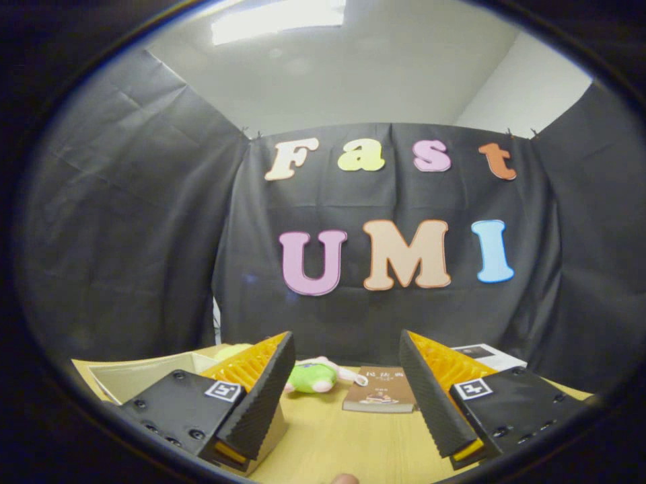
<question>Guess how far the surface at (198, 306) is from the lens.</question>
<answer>Its depth is about 0.878 metres.</answer>
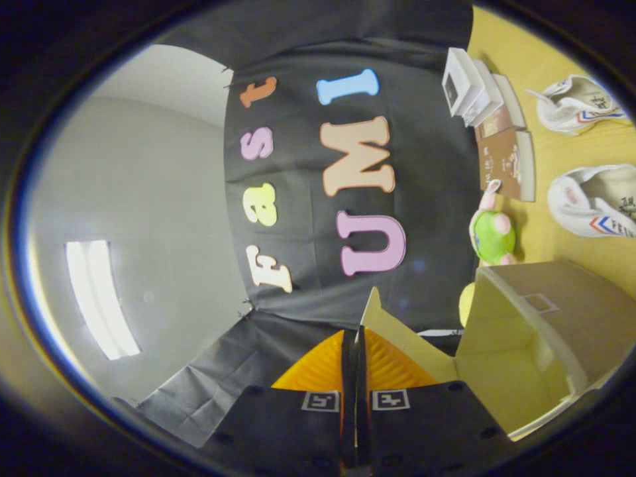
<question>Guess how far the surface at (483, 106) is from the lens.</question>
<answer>Its depth is about 0.291 metres.</answer>
